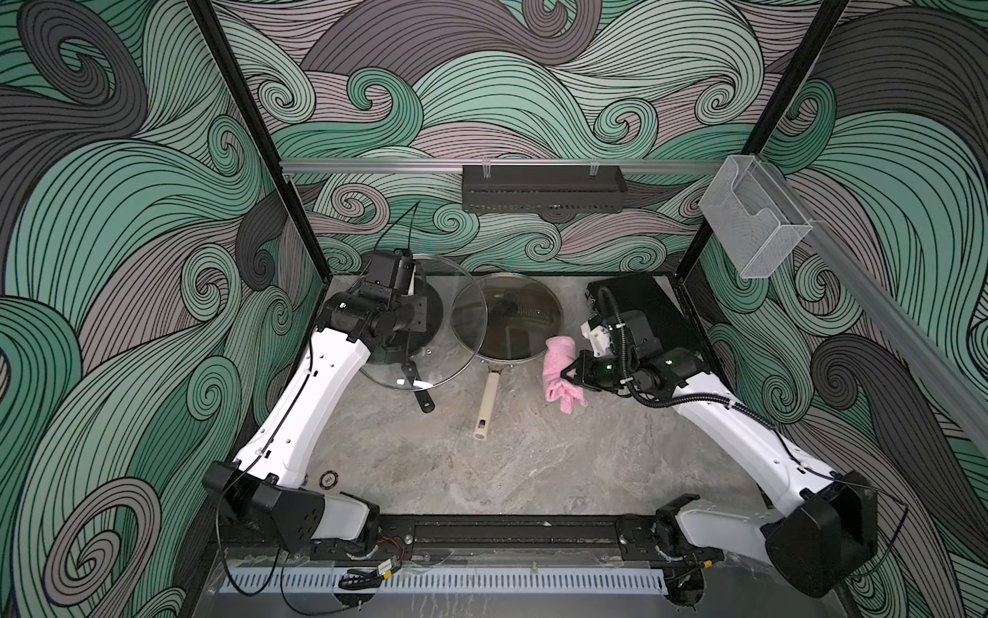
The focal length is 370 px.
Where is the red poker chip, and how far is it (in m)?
(328, 479), 0.826 m
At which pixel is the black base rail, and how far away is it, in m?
(629, 536), 0.741 m
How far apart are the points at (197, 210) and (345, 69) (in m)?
0.426
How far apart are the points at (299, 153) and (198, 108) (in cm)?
24.5
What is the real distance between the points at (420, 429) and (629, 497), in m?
0.491
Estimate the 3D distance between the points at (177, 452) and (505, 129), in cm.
95.3
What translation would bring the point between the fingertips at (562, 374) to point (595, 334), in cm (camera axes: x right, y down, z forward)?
5.6, -8.8, -4.7
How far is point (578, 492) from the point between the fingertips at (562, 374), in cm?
26.2
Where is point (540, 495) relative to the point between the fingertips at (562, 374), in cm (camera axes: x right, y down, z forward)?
-4.5, 26.7, 1.7
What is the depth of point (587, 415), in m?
0.922
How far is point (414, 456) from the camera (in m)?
0.862
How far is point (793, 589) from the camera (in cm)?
69.8
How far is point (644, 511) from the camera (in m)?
0.789
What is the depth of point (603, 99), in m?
0.864
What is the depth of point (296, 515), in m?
0.413
